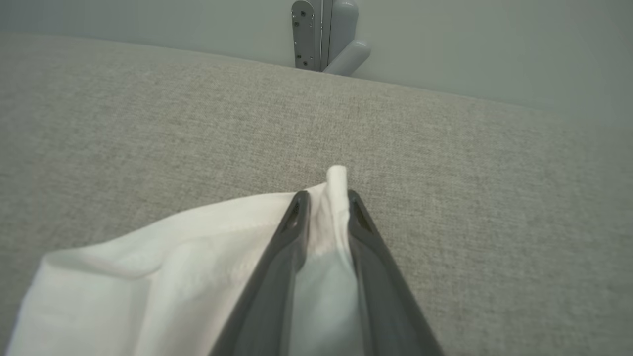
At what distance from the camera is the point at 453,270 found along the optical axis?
9.4 cm

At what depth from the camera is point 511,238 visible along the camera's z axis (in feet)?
0.34

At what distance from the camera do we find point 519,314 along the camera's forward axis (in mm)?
87

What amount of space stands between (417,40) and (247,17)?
22.6 centimetres

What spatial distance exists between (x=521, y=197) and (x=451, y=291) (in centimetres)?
6.3

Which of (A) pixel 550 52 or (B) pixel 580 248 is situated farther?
(A) pixel 550 52

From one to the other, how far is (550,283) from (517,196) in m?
0.04

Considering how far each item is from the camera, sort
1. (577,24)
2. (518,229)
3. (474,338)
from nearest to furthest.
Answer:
(474,338) < (518,229) < (577,24)

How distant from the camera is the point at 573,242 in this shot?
0.10 metres

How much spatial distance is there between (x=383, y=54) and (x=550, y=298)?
12.09 inches

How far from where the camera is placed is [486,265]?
0.314 feet

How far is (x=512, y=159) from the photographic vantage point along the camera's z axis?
126 mm

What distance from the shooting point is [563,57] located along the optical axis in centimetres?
28.4

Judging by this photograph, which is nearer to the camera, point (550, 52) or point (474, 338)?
point (474, 338)

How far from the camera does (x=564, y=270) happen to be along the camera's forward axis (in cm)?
9.6

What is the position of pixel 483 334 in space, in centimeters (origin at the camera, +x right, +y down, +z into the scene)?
(5.9, 5.6, 8.4)

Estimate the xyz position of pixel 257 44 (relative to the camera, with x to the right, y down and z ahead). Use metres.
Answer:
(-0.080, -0.182, 0.333)
